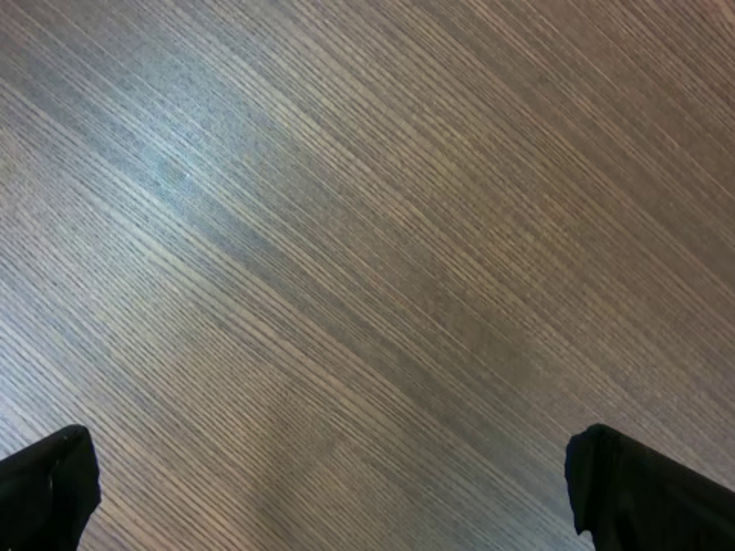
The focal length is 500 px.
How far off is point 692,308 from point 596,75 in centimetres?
12.0

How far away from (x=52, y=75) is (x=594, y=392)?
0.929 feet

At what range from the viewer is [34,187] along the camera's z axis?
0.206m

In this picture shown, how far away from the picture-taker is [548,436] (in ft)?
0.775

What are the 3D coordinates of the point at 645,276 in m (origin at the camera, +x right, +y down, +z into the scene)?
(0.131, 0.000, 0.241)

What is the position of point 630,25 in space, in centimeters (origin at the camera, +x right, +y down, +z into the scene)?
(12.3, -11.8, 23.8)

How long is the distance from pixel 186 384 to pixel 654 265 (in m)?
0.224

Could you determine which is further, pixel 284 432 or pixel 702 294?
pixel 702 294

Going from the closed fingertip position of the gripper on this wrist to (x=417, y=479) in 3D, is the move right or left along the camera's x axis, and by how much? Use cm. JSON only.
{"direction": "right", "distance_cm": 2.8}

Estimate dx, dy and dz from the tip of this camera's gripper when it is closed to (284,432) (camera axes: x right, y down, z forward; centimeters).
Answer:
(-3.2, 3.6, 12.6)

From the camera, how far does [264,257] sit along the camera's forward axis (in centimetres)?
21.9

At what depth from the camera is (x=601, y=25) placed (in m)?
0.236

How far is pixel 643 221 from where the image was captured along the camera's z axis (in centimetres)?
24.0

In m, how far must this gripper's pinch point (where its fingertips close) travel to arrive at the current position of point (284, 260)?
0.135

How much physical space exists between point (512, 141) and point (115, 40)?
182 mm

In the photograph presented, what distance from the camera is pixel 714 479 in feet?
0.811

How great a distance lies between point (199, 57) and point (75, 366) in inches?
5.74

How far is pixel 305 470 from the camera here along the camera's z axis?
22.2 centimetres

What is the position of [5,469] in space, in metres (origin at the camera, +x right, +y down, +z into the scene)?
(-0.054, 0.029, 0.070)

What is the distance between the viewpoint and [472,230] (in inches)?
9.06

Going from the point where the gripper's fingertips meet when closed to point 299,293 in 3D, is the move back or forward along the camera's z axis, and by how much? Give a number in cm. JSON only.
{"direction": "forward", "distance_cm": 12.6}

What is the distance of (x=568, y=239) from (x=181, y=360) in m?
0.185

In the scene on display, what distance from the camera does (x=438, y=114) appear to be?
0.746 feet

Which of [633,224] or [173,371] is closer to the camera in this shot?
[173,371]

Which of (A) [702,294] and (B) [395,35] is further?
(A) [702,294]
